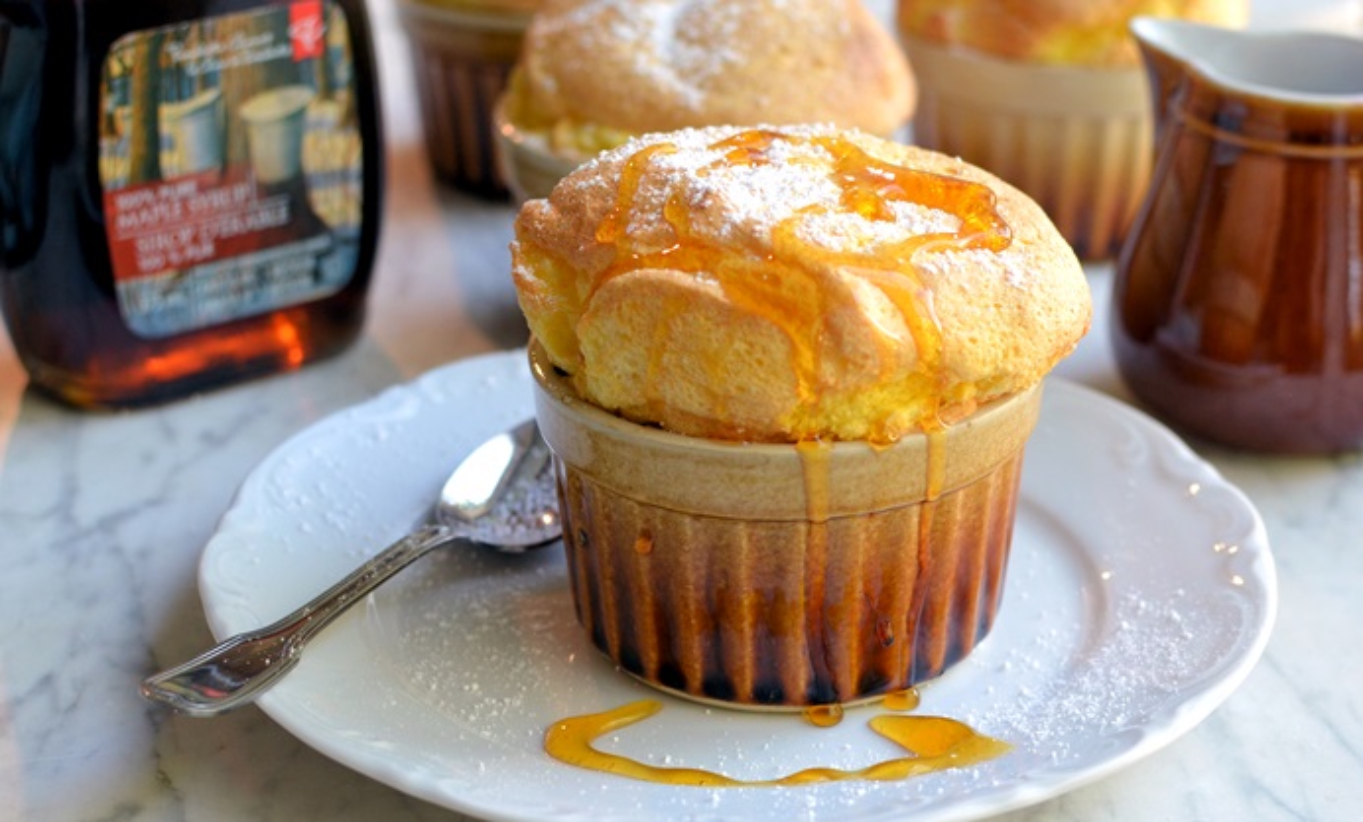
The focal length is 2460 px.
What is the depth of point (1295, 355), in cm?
49.6
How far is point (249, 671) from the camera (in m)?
0.410
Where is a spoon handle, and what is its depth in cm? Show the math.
Position in the image: (280, 639)
Endpoints: (174, 706), (450, 529)
Size in the image = √((450 − 174)² + (706 − 529)²) = 328 px
True size ≈ 5.5 cm
Distance from the camera = focal length × true size / size in the image = 2460 × 5.5 / 328 = 41.2 cm
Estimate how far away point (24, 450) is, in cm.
52.6
